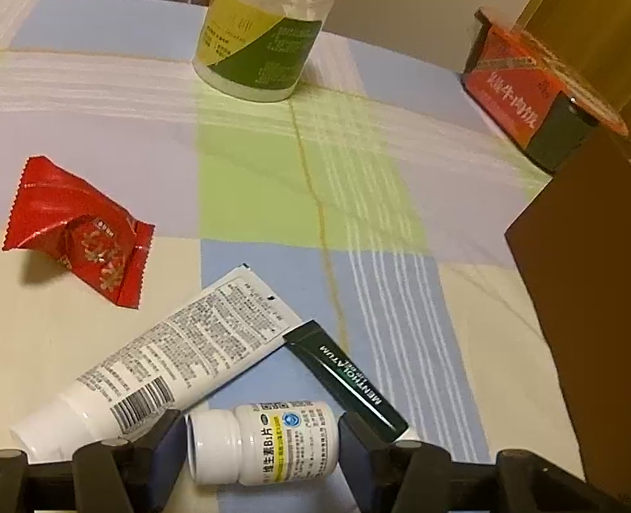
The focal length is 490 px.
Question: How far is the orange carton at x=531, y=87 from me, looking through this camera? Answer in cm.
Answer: 42.0

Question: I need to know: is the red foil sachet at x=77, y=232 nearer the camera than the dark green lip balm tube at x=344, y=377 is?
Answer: yes

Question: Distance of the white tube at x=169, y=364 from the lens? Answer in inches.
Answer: 6.8

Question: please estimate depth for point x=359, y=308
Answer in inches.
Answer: 10.0

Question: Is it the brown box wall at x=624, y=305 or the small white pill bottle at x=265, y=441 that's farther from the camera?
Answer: brown box wall

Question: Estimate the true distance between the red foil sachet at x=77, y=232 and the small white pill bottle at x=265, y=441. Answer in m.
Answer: 0.115

